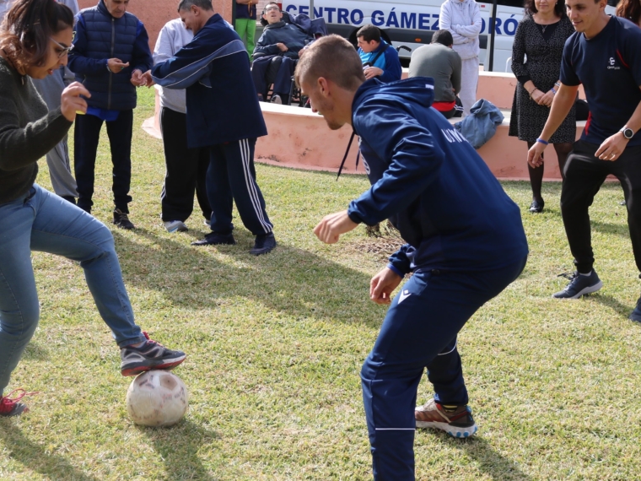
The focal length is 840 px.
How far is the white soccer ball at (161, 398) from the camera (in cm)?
366.2
